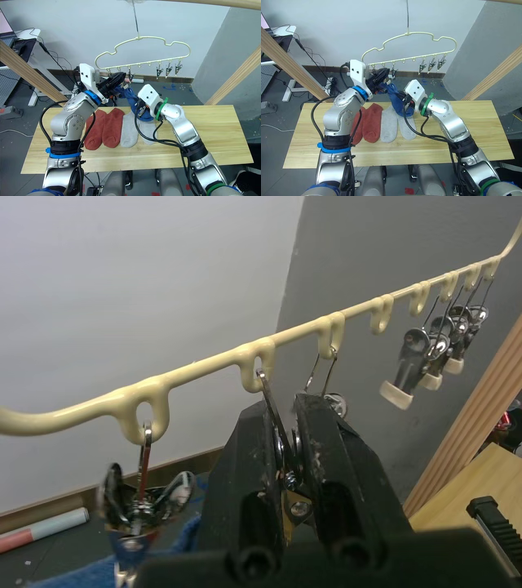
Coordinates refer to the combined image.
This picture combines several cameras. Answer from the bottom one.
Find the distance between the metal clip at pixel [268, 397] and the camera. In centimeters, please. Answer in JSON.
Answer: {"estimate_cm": 10.6}
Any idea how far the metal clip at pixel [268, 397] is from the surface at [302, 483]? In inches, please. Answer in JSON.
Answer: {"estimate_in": 1.3}
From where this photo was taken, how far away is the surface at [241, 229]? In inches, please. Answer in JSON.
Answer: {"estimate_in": 29.3}
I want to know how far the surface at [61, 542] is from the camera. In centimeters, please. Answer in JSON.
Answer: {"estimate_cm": 85.0}
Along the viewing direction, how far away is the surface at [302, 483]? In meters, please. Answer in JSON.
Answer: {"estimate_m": 0.083}
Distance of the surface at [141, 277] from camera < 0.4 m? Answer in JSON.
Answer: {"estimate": false}
